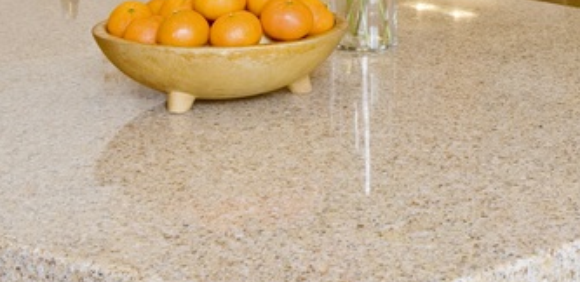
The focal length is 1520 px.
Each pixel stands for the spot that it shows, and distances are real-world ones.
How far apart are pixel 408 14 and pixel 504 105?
659 millimetres

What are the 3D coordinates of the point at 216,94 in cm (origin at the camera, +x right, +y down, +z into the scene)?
(-8, -5, 173)

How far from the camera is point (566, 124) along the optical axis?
1634 mm

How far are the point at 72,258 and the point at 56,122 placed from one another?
1.63 feet

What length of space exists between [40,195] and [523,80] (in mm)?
705

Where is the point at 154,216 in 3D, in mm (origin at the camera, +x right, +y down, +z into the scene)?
(-119, 66, 1333)

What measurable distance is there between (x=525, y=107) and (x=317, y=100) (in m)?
0.25

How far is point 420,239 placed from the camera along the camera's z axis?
1249 millimetres

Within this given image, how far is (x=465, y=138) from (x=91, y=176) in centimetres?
40

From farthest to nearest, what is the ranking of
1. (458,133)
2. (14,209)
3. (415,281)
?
(458,133)
(14,209)
(415,281)

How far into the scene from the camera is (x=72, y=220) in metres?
1.33

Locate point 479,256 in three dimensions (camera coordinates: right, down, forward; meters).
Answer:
(0.15, 0.09, 1.20)

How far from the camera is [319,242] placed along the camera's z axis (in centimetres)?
125

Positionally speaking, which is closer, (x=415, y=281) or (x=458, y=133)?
(x=415, y=281)

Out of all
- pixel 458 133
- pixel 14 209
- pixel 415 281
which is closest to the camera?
pixel 415 281

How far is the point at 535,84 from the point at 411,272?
0.73 m

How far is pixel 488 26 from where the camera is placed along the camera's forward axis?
7.41 ft

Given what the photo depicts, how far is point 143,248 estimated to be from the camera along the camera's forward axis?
125 centimetres

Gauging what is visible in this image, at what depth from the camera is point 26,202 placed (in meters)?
1.38

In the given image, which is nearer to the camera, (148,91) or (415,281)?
(415,281)

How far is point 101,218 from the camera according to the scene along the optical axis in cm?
133

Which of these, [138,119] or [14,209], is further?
[138,119]

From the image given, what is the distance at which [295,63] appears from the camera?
173 cm
